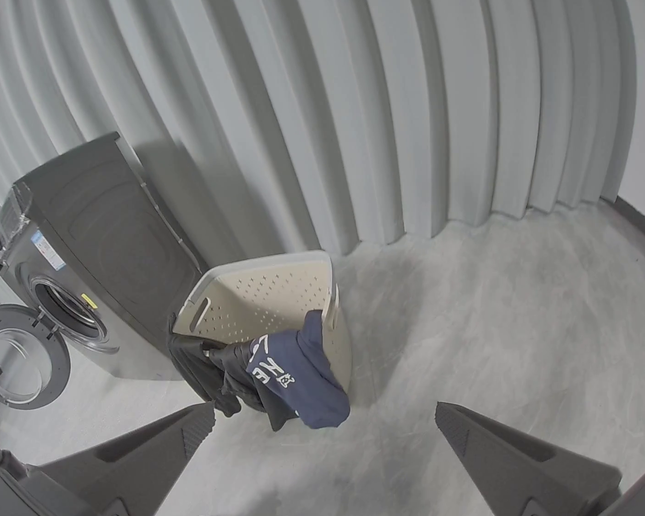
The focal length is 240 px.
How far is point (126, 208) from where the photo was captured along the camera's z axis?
0.615 meters

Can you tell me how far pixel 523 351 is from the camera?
53.6 cm

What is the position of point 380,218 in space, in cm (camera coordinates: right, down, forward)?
(24.1, -16.9, 98.2)

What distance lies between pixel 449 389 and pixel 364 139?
833mm

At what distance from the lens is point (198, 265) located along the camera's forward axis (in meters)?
0.923

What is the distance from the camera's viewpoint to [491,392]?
0.488m

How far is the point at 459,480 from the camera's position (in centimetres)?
35.4

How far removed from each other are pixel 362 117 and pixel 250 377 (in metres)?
0.829

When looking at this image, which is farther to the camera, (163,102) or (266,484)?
(163,102)

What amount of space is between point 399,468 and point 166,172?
124.3 centimetres

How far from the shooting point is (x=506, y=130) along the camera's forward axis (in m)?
0.766

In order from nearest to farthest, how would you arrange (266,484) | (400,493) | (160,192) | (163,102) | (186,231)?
(400,493) → (266,484) → (163,102) → (160,192) → (186,231)

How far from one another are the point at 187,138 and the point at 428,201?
3.101 feet

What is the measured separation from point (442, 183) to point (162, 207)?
1142 mm

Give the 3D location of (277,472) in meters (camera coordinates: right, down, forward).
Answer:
(-0.119, 0.557, 0.470)

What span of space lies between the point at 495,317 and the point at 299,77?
98.5cm

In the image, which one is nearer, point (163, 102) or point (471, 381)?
point (471, 381)

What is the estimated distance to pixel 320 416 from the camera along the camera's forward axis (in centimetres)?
43.3

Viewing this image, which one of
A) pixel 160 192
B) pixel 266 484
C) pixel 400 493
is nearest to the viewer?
pixel 400 493

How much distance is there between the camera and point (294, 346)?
35.8 centimetres

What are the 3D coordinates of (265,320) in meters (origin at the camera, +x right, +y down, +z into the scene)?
(-0.189, 0.207, 0.763)

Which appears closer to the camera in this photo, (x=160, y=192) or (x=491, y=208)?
(x=160, y=192)

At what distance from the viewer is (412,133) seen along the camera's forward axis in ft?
2.611
